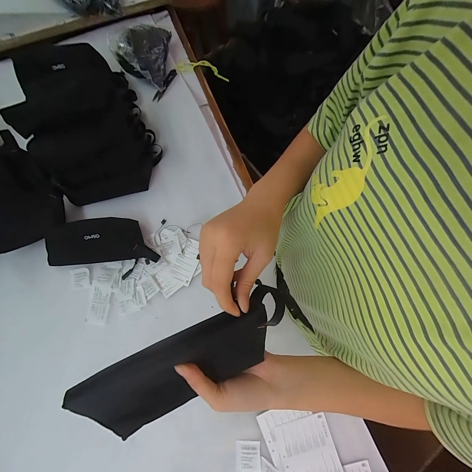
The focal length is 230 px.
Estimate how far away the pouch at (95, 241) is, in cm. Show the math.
Edge pixels: (47, 261), (160, 256)
Physical size: about 22.1 cm
Size in pixels = sqrt((160 - 47)^2 + (261 - 256)^2) = 113 px
Depth = focal length * physical size / size in pixels = 230 * 22.1 / 113 = 45.0 cm
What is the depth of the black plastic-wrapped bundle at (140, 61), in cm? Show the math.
Edge pixels: (158, 26), (158, 90)
Physical size: about 14.7 cm
Size in pixels = 90 - 26 = 64 px
Depth = focal length * physical size / size in pixels = 230 * 14.7 / 64 = 52.8 cm
